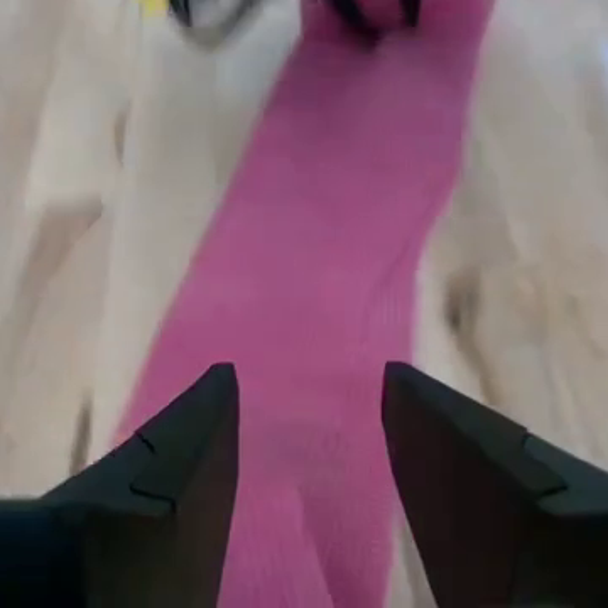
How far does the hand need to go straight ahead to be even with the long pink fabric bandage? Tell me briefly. The long pink fabric bandage is 10.9 cm ahead.
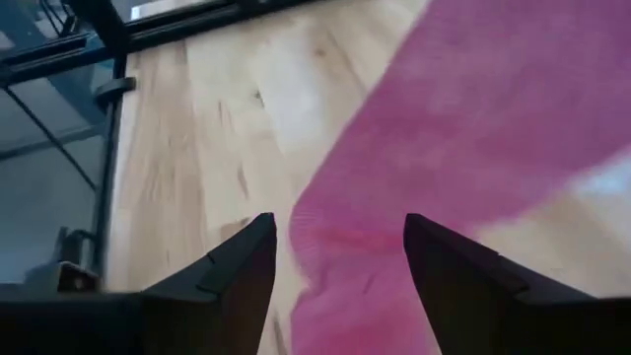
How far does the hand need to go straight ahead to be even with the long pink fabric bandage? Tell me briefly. The long pink fabric bandage is 25.4 cm ahead.
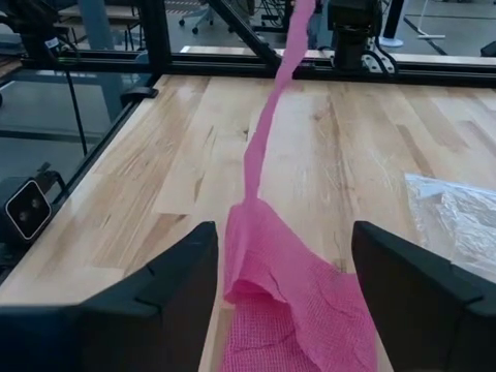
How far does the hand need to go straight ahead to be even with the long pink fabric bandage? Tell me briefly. The long pink fabric bandage is 9.8 cm ahead.
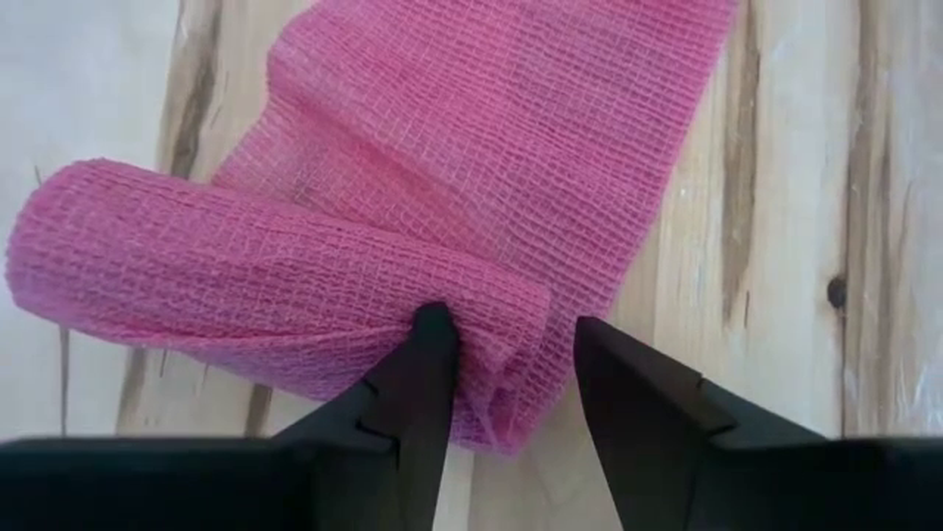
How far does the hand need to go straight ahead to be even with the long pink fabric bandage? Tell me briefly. The long pink fabric bandage is 2.4 cm ahead.
